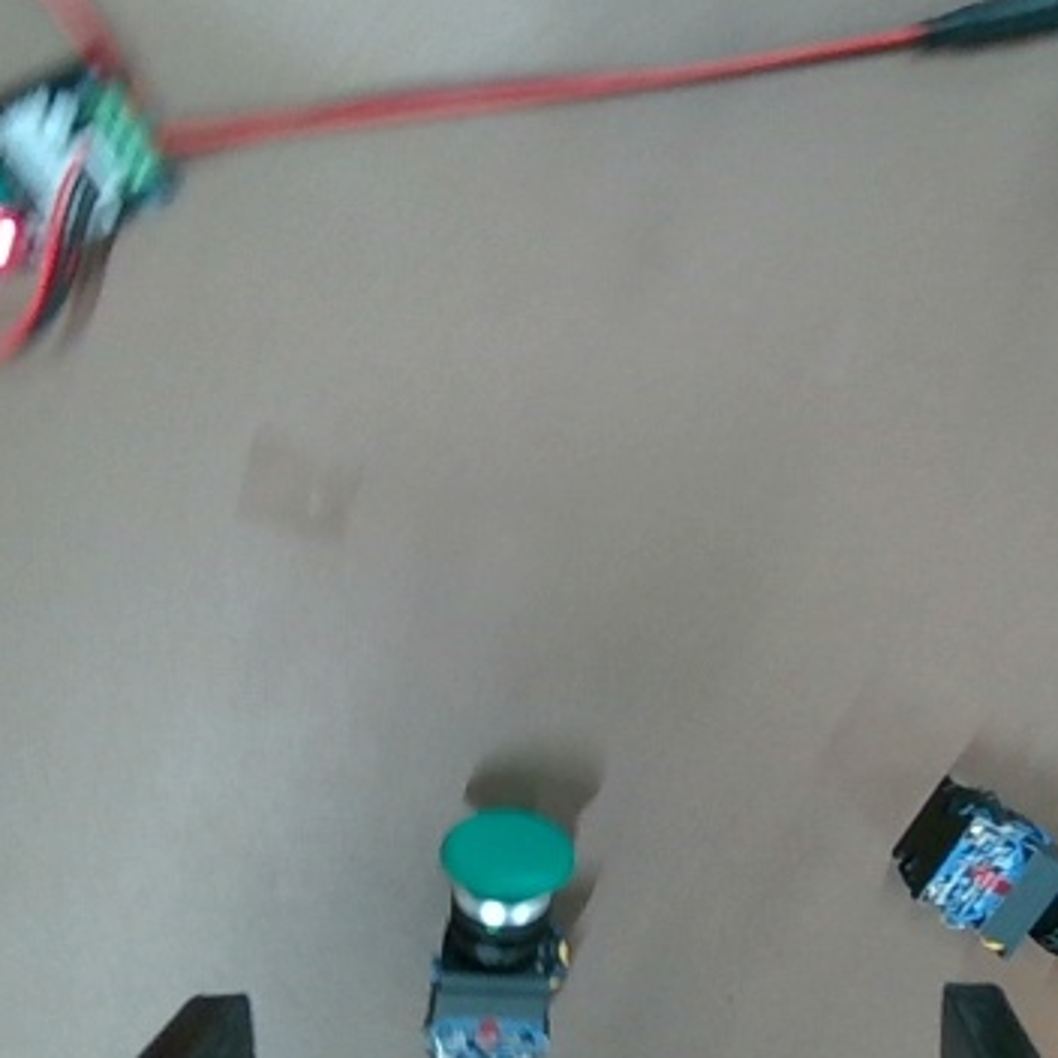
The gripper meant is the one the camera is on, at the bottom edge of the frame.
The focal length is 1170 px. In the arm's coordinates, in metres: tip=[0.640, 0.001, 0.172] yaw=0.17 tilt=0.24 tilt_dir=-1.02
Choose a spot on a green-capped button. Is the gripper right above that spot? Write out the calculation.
Green-capped button: at (503, 939)
Spot straight below the gripper: (586, 604)
Error right in the image ~ -0.029 m
Error up in the image ~ -0.089 m
Image right, in the arm's axes = (cos(yaw), sin(yaw)) = (cos(0.17), sin(0.17)) = (0.986, 0.169)
Image up, in the arm's axes = (-sin(yaw), cos(yaw)) = (-0.169, 0.986)
Move = error right * image right + error up * image up = -0.029 * (0.986, 0.169) + (-0.089) * (-0.169, 0.986) = (-0.014, -0.093) m
New position = tip + move = (0.640, 0.001) + (-0.014, -0.093) = (0.626, -0.092) m
Length of the move = sqrt((-0.014)**2 + (-0.093)**2) = 0.094 m
Lined up (within 0.02 m)? 0.094 >= 0.02, so no
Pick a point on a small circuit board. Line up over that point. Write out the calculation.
Small circuit board: at (22, 154)
Spot straight below the gripper: (586, 604)
Error right in the image ~ -0.129 m
Error up in the image ~ 0.125 m
Image right, in the arm's axes = (cos(yaw), sin(yaw)) = (cos(0.17), sin(0.17)) = (0.986, 0.169)
Image up, in the arm's axes = (-sin(yaw), cos(yaw)) = (-0.169, 0.986)
Move = error right * image right + error up * image up = -0.129 * (0.986, 0.169) + 0.125 * (-0.169, 0.986) = (-0.148, 0.101) m
New position = tip + move = (0.640, 0.001) + (-0.148, 0.101) = (0.492, 0.102) m
Length of the move = sqrt((-0.148)**2 + 0.101**2) = 0.179 m
Lined up already (within 0.02 m)? 0.179 >= 0.02, so no
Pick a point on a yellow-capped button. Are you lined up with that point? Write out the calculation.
Yellow-capped button: at (1035, 888)
Spot straight below the gripper: (586, 604)
Error right in the image ~ 0.129 m
Error up in the image ~ -0.088 m
Image right, in the arm's axes = (cos(yaw), sin(yaw)) = (cos(0.17), sin(0.17)) = (0.986, 0.169)
Image up, in the arm's axes = (-sin(yaw), cos(yaw)) = (-0.169, 0.986)
Move = error right * image right + error up * image up = 0.129 * (0.986, 0.169) + (-0.088) * (-0.169, 0.986) = (0.142, -0.065) m
New position = tip + move = (0.640, 0.001) + (0.142, -0.065) = (0.782, -0.064) m
Length of the move = sqrt(0.142**2 + (-0.065)**2) = 0.156 m
Lined up (within 0.02 m)? 0.156 >= 0.02, so no
